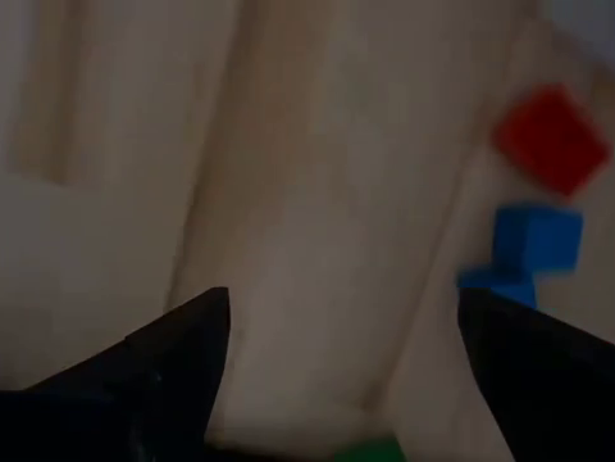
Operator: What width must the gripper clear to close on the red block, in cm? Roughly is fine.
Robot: 5 cm
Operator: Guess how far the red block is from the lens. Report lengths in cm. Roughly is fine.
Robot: 21 cm
